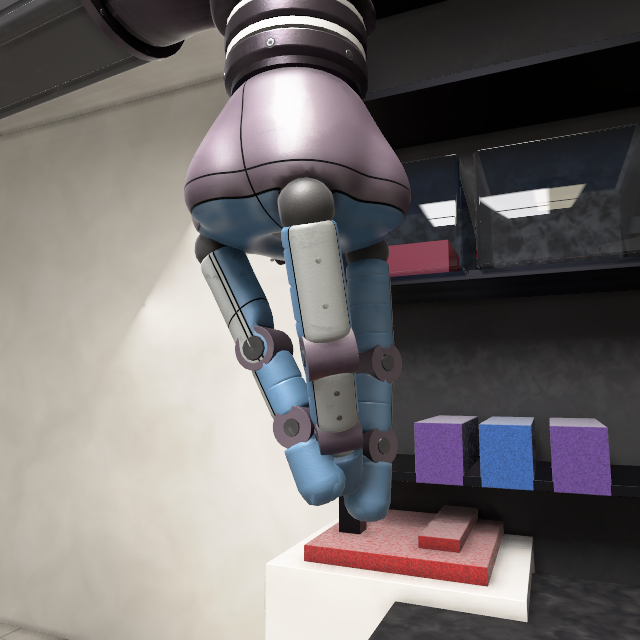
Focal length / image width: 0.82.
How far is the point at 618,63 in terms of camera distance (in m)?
1.345

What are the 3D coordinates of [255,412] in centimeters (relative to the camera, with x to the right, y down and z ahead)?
(-27.9, 40.0, 230.6)

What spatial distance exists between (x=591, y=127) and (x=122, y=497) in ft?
8.019

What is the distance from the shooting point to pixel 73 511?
2643 millimetres

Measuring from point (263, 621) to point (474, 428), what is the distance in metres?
1.316

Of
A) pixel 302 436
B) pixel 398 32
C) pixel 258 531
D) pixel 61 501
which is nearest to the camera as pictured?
pixel 302 436

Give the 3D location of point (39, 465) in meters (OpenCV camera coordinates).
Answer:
(-1.457, 0.756, 2.766)

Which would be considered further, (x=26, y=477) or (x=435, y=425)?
(x=26, y=477)

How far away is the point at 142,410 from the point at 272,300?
0.850 metres

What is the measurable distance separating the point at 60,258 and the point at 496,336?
233.5 centimetres

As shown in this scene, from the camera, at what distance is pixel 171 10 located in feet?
0.851

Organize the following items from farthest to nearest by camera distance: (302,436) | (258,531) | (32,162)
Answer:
(32,162) > (258,531) > (302,436)

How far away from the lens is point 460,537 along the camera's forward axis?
4.217 ft

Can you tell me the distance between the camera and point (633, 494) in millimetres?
1163

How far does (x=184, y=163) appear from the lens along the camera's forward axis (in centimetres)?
261.3

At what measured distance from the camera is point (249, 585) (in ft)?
7.305

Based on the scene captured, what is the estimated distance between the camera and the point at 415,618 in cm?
109.2

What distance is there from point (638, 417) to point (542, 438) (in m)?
0.256

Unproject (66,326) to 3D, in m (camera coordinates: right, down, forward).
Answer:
(-1.333, 0.034, 2.801)

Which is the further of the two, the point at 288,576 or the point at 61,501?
the point at 61,501

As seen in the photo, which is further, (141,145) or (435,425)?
(141,145)

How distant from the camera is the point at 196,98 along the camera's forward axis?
2.629m

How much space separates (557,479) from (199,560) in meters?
1.689
